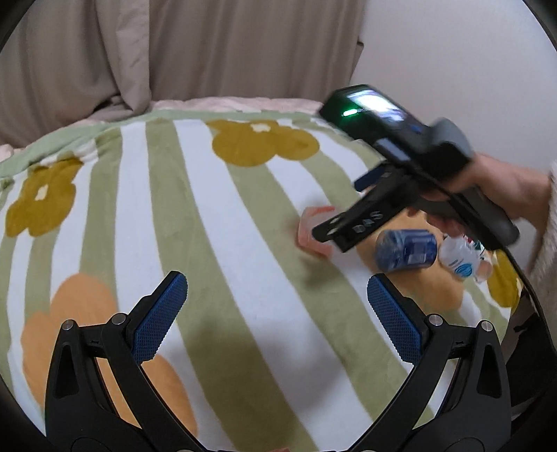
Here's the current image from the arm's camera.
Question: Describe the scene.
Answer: A hand reaches in from the right holding a black gripper device with a lit screen, next to a small pink object over a bed. The bedding has green and white stripes with large yellow and orange flowers, and a few other small objects lie on the right side. Grey fabric hangs behind the bed, and black gripper jaws show at the bottom of the view.

Question: Please determine whether the point seen at (407, 249) is closer to the camera than point (220, 66).
Answer: Yep.

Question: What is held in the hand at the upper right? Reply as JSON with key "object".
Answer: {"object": "black gripper device with a lit screen"}

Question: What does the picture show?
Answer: A person's hand holds a black gripper device over a bed with striped, flowered bedding and a few small objects on it.

